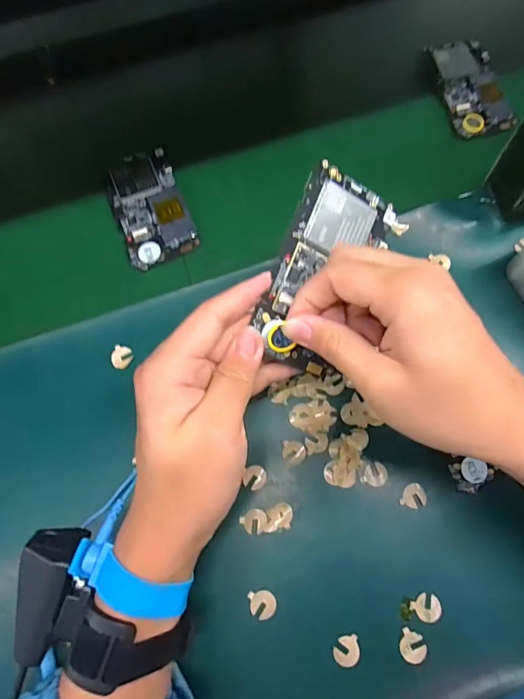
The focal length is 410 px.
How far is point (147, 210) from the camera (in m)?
0.390
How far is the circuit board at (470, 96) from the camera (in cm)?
43.3
